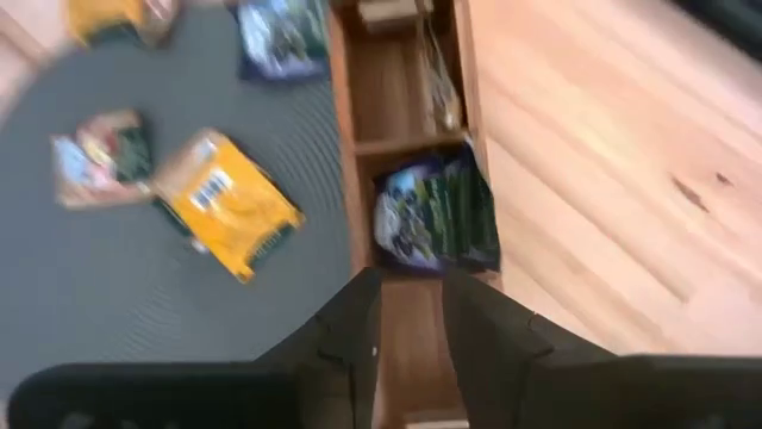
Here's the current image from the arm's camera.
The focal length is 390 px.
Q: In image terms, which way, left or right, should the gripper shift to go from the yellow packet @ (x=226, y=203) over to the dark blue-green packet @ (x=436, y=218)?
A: right
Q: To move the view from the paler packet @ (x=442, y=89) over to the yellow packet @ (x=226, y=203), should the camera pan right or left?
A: left
